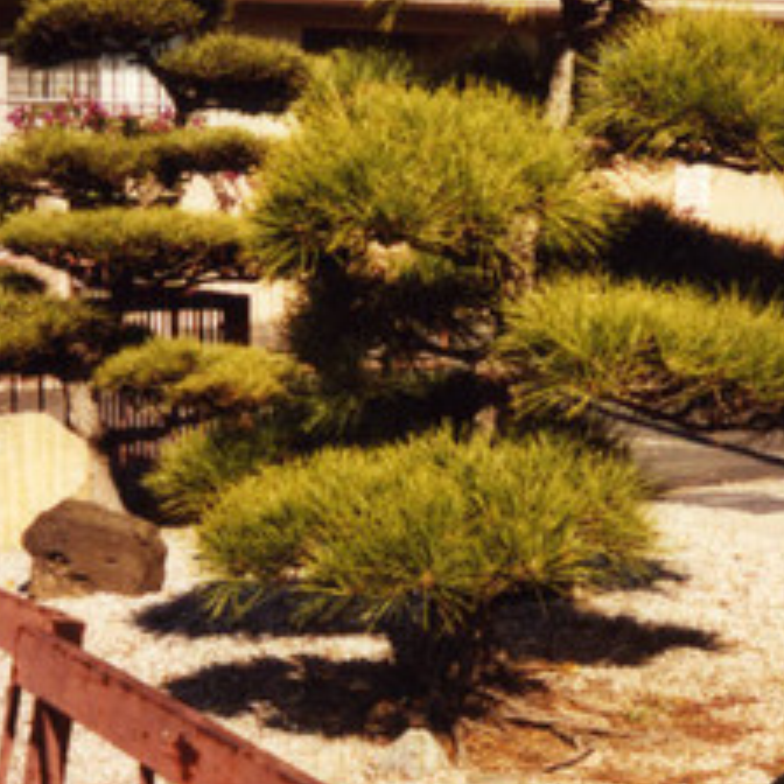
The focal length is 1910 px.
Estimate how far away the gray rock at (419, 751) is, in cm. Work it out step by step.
Endpoints: (377, 759), (450, 759)
Real size ≈ 22.9 cm
Apparent size = 450 - 377 = 73 px
Distance from the camera = focal length × real size / apparent size = 1910 × 22.9 / 73 = 599.2 cm
